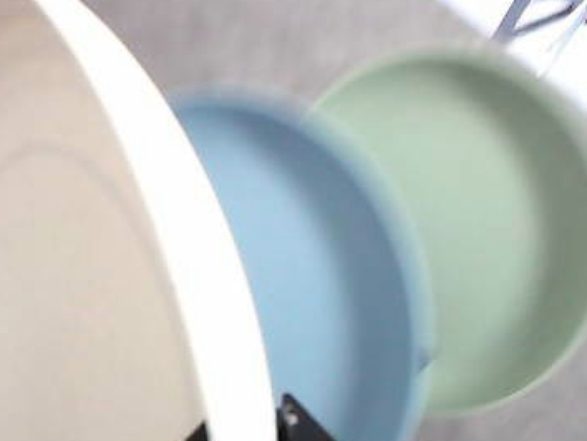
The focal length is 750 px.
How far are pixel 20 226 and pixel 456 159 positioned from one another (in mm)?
297

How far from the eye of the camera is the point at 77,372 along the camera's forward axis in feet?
0.553

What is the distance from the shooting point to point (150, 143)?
0.099m

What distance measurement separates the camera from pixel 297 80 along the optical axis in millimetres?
681

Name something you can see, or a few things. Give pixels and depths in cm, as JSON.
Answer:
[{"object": "cream plate", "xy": [33, 300], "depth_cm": 18.0}]

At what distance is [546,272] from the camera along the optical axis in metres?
0.410

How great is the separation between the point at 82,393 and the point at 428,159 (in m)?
0.305

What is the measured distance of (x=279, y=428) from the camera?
0.101 metres

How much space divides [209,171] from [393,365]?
11.3 cm

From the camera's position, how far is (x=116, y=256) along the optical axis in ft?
0.505

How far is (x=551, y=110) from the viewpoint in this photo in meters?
0.393

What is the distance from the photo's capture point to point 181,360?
14.0 centimetres

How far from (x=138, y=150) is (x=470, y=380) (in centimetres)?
37.1

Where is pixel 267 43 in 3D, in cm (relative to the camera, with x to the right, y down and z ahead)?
(-2.4, -16.2, 70.5)

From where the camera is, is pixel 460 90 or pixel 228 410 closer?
pixel 228 410

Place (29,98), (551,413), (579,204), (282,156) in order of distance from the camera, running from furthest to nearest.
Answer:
(551,413) > (579,204) > (282,156) > (29,98)

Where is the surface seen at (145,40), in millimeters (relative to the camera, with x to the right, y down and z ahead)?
(-124, -150, 636)

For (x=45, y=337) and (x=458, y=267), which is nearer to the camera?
(x=45, y=337)
